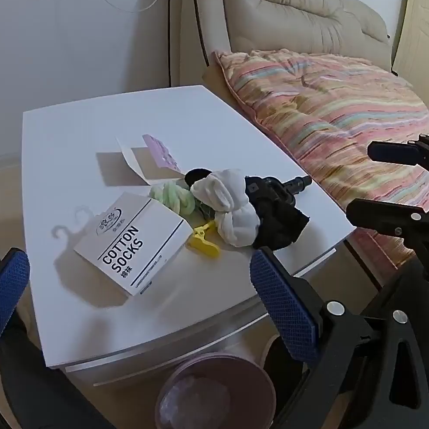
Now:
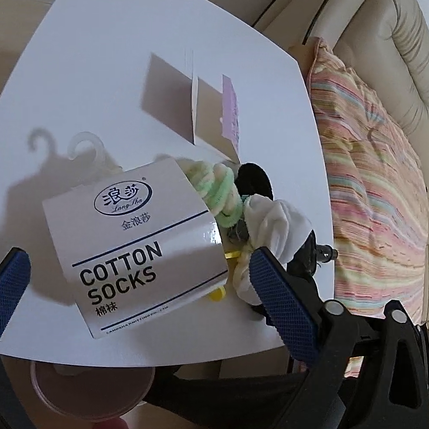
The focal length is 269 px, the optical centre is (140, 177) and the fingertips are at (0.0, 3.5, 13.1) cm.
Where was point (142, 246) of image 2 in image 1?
[126, 231]
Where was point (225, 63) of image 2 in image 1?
[143, 125]
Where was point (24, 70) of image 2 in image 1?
[28, 206]
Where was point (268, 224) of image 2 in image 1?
[209, 190]
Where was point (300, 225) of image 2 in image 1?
[230, 176]
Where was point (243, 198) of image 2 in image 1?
[189, 189]
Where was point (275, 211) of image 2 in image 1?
[207, 179]
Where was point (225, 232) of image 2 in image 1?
[199, 216]
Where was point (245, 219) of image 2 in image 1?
[200, 200]
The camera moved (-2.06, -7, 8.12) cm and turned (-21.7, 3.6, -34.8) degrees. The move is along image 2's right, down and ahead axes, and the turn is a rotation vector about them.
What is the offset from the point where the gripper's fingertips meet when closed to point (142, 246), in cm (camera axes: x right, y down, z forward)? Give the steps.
Same point in image 1: (126, 231)
Lens distortion: small
Corrected for the turn = (126, 231) rotated by (21.7, -3.6, 34.8) degrees = (112, 111)
Shift in y = 111 − 246 = -135 px
Pixels from centre = 111 − 177 = -66 px
Depth = (focal length × move down − pixels from centre × move ahead) / shift = (269 × (-7) − (-66) × 8.12) / (-135) = (-1883 − (-535.92)) / (-135) = -1347.08 / (-135) = 10.0 cm
Right of the camera = (x − centre x) × depth / focal length = (142 − 140) × 10.0 / 269 = 0.1 cm
Down from the camera = (y − centre y) × depth / focal length = (246 − 177) × 10.0 / 269 = 2.6 cm
From the fingertips = (right, down, depth) − fingertips = (0.1, 2.6, 10.0) − (0.0, 3.5, 13.1) = (0.1, -0.9, -3.1) cm
Would the fingertips close on that exact spot? maybe
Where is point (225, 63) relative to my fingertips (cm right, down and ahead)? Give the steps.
Same point in image 1: (143, 125)
Lens distortion: too large to triangulate
Depth by eye ≈ 25.0 cm
Right of the camera ≈ 8.8 cm
Down from the camera ≈ -11.8 cm
From the fingertips = (right, down, depth) − fingertips = (8.8, -11.8, 25.0) − (0.0, 3.5, 13.1) = (8.8, -15.3, 11.9) cm
Would the fingertips close on that exact spot? no
